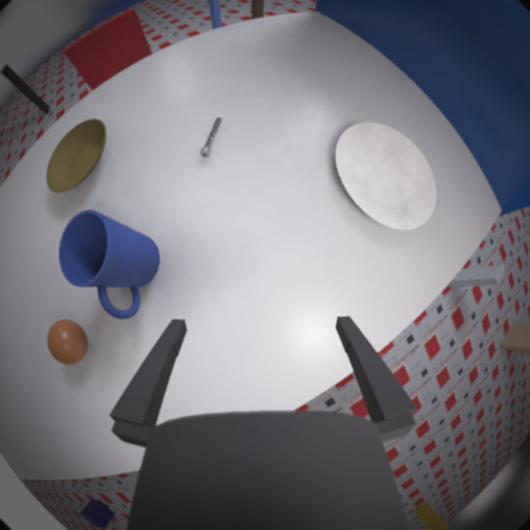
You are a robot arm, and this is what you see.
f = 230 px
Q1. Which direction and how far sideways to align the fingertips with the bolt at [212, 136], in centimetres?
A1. Left: 6.5 centimetres

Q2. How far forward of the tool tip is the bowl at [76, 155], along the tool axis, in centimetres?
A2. 25.4 centimetres

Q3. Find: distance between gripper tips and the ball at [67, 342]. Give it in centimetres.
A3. 27.7 centimetres

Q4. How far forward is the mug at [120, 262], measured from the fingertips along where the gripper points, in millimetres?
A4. 77 millimetres

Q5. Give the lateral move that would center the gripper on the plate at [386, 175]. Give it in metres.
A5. Right: 0.192 metres

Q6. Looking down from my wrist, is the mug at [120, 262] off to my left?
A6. Yep

